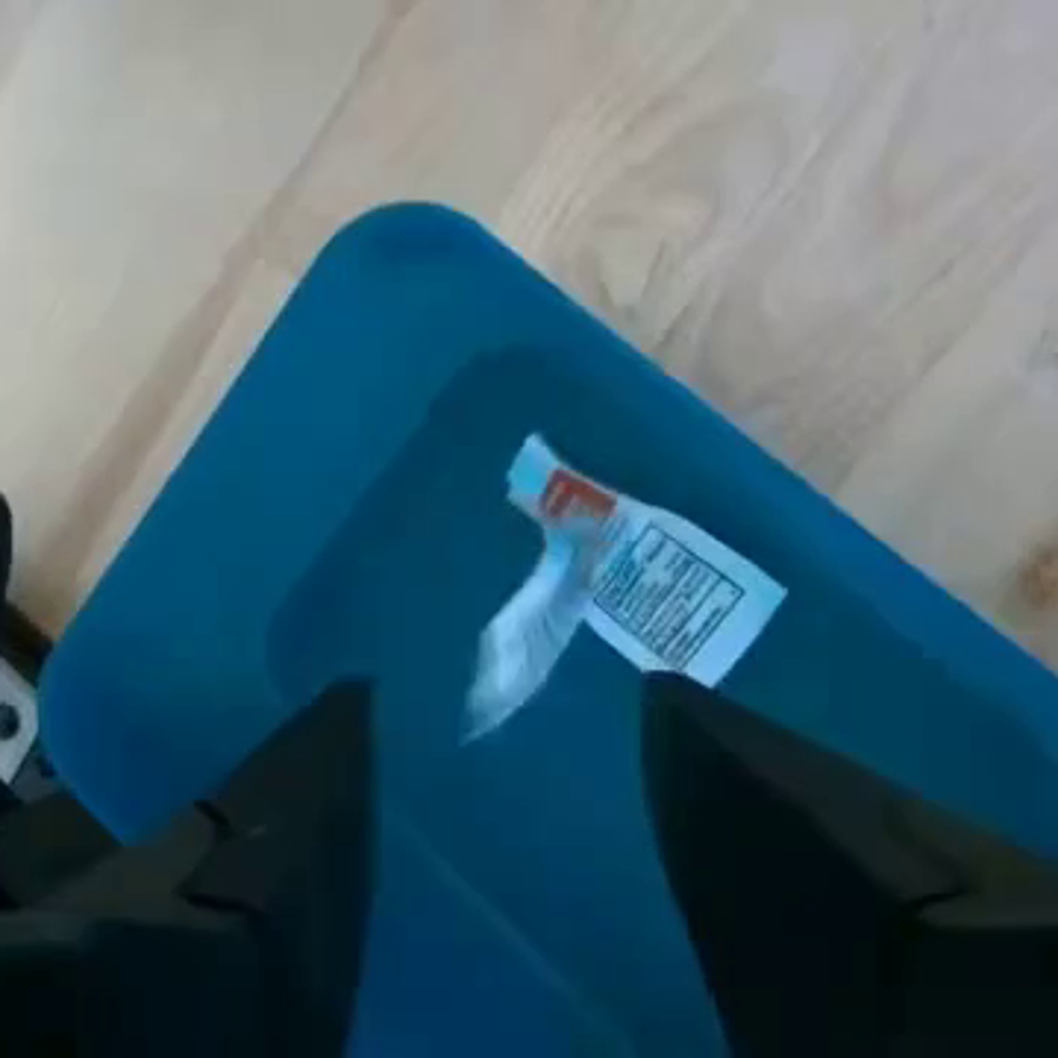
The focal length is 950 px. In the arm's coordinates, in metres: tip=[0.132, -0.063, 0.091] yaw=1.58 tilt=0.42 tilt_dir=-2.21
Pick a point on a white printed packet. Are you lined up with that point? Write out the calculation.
White printed packet: pixel (636, 577)
Going straight down, the gripper lands at: (622, 579)
Gap right in the picture ≈ 0.003 m
Gap up in the picture ≈ 0.001 m
Picture right, in the arm's axes = (cos(yaw), sin(yaw)) = (cos(1.58), sin(1.58)) = (-0.009, 1.000)
Picture up, in the arm's axes = (-sin(yaw), cos(yaw)) = (-1.000, -0.009)
Move = gap right * picture right + gap up * picture up = 0.003 * (-0.009, 1.000) + 0.001 * (-1.000, -0.009) = (-0.001, 0.003) m
Target = tip + move = (0.132, -0.063) + (-0.001, 0.003) = (0.131, -0.060) m
Distance to move = sqrt((-0.001)^2 + 0.003^2) = 0.003 m
Lined up (within 0.02 m)? 0.003 < 0.02, so yes
